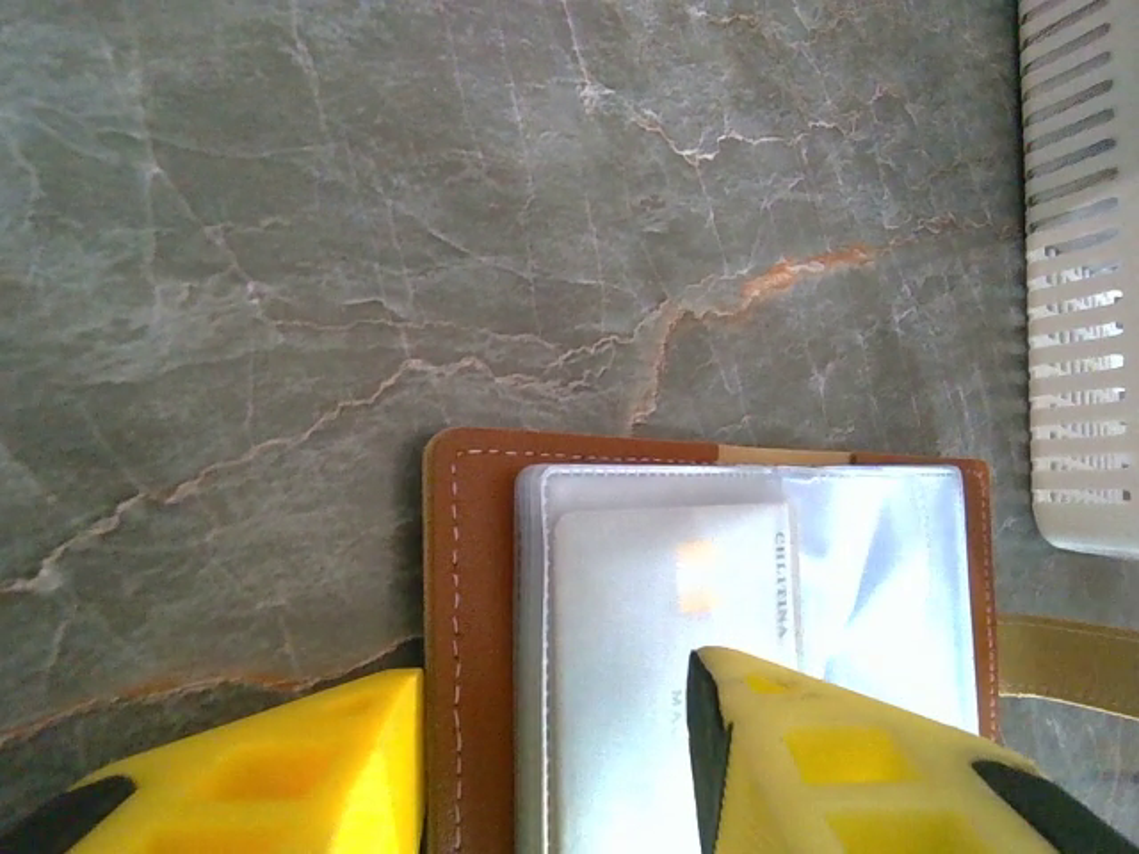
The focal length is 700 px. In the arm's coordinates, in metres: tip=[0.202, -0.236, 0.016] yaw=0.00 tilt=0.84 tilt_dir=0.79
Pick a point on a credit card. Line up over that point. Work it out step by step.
Credit card: pixel (659, 605)
Going straight down, the gripper lands at: (564, 686)
Gap right in the picture ≈ 0.017 m
Gap up in the picture ≈ 0.009 m
Picture right, in the arm's axes = (cos(yaw), sin(yaw)) = (cos(0.00), sin(0.00)) = (1.000, 0.000)
Picture up, in the arm's axes = (-sin(yaw), cos(yaw)) = (0.000, 1.000)
Move = gap right · picture right + gap up · picture up = 0.017 · (1.000, 0.000) + 0.009 · (0.000, 1.000) = (0.017, 0.009) m
New position = tip + move = (0.202, -0.236) + (0.017, 0.009) = (0.219, -0.227) m
Length of the move = √(0.017² + 0.009²) = 0.019 m
Lined up already (within 0.02 m)? 0.019 < 0.02, so yes
